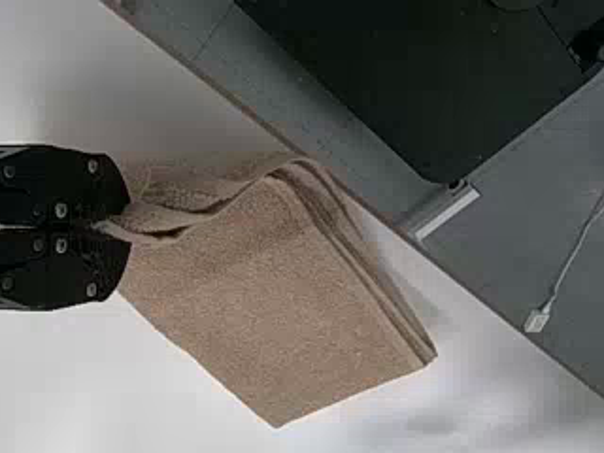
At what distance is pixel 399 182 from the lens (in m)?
1.21

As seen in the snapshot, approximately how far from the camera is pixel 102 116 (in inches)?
9.51

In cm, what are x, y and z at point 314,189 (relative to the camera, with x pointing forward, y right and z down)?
(27.8, 0.8, -2.5)

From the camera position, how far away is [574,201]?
4.246 feet

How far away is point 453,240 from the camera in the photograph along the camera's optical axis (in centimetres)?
135.3

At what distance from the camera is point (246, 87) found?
3.364 ft

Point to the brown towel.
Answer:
(261, 302)

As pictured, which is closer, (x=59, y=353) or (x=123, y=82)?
(x=123, y=82)

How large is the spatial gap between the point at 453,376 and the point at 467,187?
82.7 centimetres

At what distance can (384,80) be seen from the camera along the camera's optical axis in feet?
2.34

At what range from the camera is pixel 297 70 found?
101.0 centimetres

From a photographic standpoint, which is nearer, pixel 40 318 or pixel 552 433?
pixel 40 318

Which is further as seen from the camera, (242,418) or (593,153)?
(593,153)

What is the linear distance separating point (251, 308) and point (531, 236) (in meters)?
1.29

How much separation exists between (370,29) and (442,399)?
0.55 m

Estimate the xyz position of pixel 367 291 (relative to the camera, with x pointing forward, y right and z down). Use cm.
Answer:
(31.7, 4.9, 5.0)

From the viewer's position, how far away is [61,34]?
217 mm

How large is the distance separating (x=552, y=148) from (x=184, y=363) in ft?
3.89
